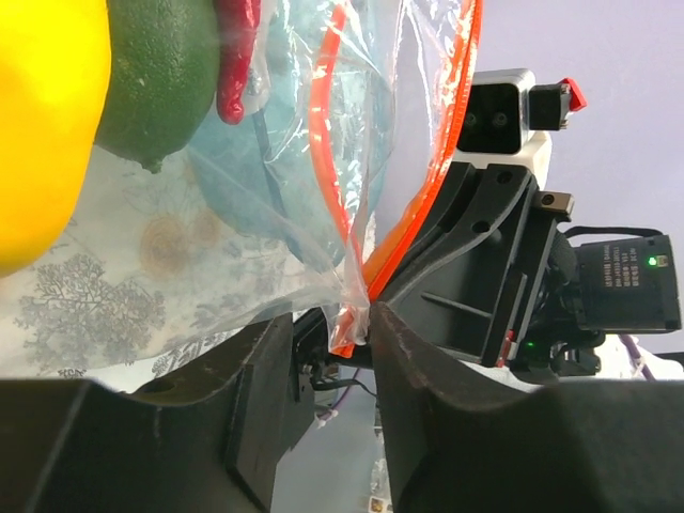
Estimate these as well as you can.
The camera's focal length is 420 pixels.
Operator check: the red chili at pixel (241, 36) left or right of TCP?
left

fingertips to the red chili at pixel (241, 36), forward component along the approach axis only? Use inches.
3.0

